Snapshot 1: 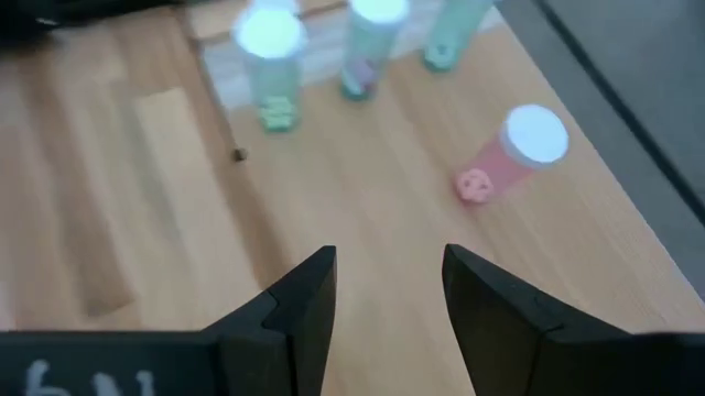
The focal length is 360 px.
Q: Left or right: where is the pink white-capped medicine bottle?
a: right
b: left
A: a: right
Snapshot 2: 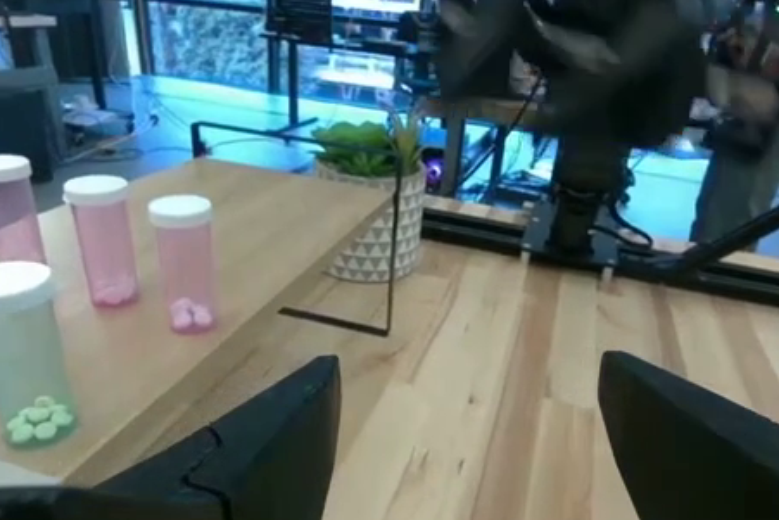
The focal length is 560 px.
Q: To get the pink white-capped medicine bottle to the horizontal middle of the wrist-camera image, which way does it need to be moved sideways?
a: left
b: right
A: b: right
